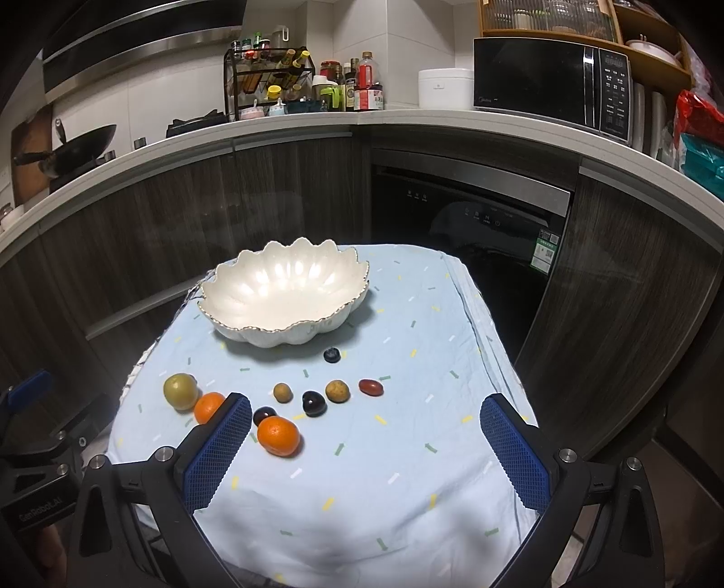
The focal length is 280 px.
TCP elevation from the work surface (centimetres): 17
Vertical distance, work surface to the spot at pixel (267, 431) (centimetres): 4
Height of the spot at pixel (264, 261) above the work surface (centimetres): 5
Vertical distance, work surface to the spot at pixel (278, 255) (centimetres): 5
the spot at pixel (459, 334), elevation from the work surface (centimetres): 0
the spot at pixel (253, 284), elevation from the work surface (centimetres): 2
